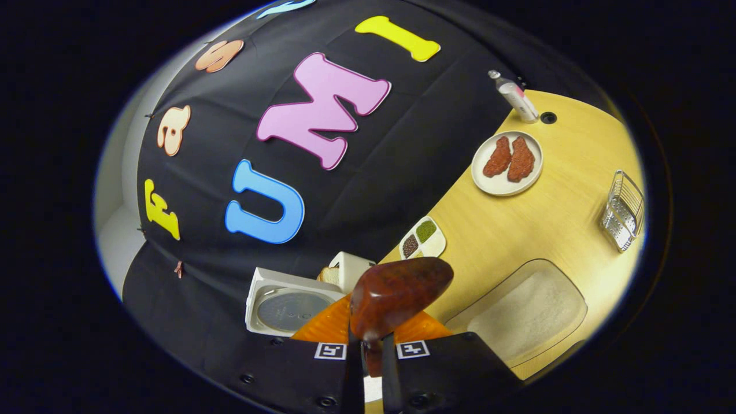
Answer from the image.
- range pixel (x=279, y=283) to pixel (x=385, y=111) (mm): 564
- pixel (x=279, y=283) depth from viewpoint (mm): 272
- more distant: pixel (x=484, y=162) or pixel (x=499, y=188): pixel (x=484, y=162)
